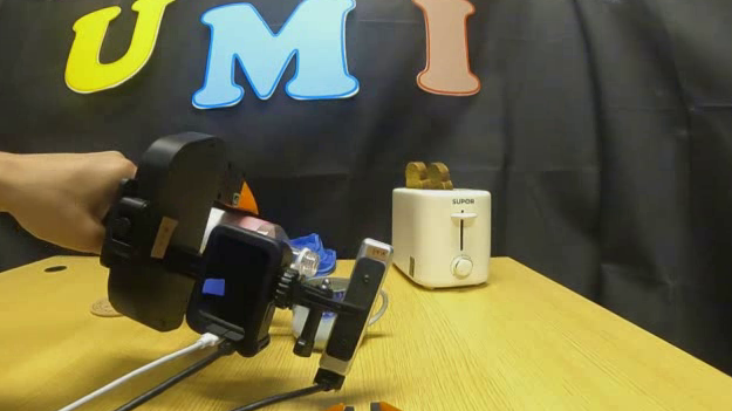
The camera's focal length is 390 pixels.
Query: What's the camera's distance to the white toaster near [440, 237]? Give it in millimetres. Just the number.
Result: 540
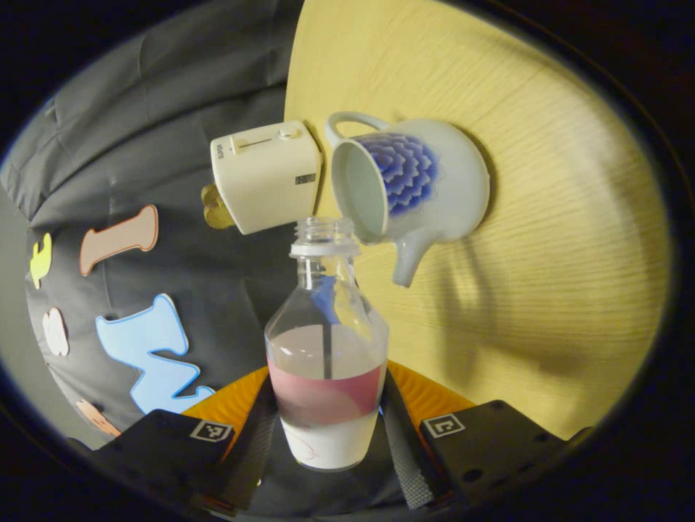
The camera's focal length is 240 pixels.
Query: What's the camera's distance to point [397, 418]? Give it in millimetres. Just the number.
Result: 74
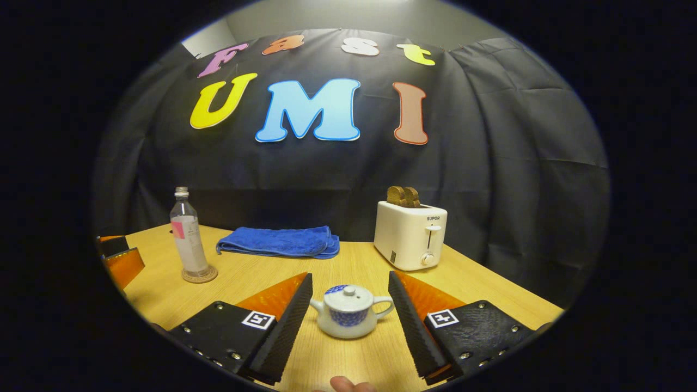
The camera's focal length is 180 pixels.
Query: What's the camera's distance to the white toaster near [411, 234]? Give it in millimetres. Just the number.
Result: 351
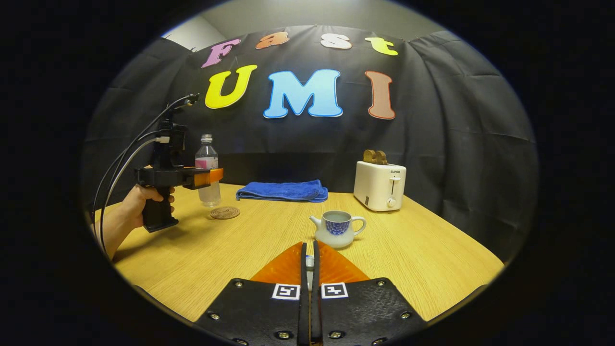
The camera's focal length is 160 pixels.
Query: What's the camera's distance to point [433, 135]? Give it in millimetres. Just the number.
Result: 538
